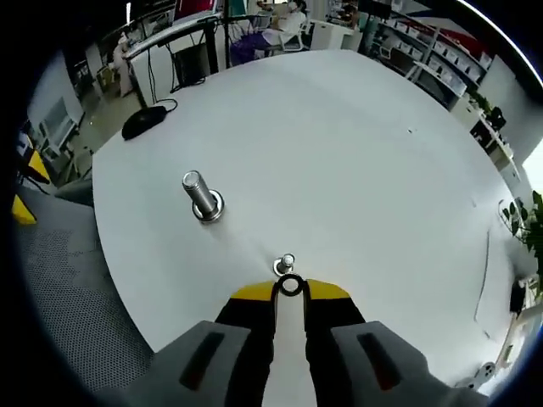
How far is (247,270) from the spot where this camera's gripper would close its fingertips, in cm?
6.4

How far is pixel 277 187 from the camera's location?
215 mm

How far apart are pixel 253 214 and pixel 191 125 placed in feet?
0.685

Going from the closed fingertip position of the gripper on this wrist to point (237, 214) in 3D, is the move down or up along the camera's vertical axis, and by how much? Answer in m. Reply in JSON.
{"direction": "up", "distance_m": 0.041}

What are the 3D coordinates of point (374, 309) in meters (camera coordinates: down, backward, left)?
(0.120, -0.154, -0.100)

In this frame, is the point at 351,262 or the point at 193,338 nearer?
the point at 193,338

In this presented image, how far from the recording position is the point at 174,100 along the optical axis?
30.3 cm

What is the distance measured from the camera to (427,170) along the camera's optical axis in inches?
10.31

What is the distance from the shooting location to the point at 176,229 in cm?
18.0

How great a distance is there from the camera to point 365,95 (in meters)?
0.366

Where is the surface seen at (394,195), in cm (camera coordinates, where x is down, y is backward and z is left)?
(-1.0, -22.6, -16.0)

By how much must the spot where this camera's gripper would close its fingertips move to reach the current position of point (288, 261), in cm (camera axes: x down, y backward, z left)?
(-1.3, 0.4, 0.8)

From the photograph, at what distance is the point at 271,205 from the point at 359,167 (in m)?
0.141

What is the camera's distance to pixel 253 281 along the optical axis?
0.536 ft

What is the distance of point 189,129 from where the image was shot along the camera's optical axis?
25.9 cm

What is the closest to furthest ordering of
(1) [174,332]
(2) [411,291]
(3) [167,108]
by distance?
(1) [174,332] → (2) [411,291] → (3) [167,108]

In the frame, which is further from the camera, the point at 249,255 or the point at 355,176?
the point at 355,176

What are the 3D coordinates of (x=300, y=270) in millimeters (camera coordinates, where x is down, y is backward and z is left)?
(70, -173, -17)

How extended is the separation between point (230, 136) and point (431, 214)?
0.343 m

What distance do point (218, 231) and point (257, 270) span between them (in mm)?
59

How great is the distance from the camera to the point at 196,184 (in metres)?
0.136

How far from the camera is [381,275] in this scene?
17.3 cm

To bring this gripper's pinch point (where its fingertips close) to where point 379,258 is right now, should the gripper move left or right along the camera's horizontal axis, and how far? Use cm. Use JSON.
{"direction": "right", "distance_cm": 10.1}

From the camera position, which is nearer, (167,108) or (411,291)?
(411,291)

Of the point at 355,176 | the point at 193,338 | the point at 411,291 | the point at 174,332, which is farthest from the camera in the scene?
the point at 355,176

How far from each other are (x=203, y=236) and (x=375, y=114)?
400mm

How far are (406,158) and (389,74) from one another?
2.044 feet
